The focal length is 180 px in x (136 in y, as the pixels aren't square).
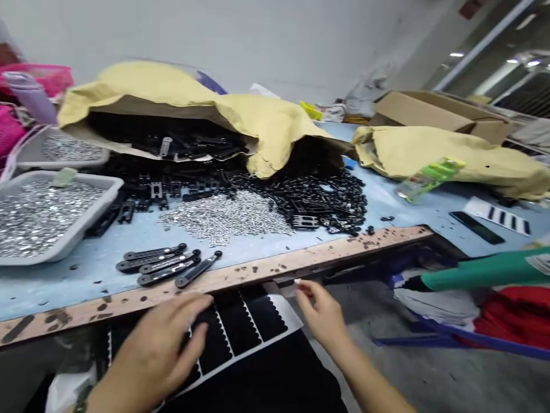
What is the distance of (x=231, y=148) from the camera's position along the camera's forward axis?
544 millimetres

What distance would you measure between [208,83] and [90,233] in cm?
135.4

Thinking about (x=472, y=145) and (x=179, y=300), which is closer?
(x=179, y=300)

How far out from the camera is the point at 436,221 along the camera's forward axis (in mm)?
638

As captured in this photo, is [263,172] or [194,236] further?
[263,172]

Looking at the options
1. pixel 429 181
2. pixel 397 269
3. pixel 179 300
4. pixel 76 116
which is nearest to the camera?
pixel 179 300

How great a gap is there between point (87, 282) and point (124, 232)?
4.70 inches

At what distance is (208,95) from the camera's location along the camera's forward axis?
0.545 meters

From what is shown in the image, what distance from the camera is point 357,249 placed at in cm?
46.9

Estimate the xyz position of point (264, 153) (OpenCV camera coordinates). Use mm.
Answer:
(-35, -219, 564)

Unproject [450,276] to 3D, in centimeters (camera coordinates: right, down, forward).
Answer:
(23.8, 12.7, 27.5)

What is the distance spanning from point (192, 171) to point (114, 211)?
0.225m

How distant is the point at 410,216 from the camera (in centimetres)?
62.5

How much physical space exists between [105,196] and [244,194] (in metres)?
0.305

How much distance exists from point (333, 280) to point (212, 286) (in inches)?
38.20

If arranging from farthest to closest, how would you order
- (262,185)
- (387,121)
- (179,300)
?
(387,121)
(262,185)
(179,300)

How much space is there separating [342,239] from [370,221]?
0.146m

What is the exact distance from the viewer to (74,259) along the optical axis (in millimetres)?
270

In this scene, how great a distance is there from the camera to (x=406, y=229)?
0.588 meters

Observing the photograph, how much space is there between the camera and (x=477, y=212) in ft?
2.394

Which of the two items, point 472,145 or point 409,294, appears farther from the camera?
point 472,145

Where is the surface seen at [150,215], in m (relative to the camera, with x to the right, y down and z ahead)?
(-0.279, 0.028, 0.376)

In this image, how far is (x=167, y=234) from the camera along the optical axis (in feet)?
1.168
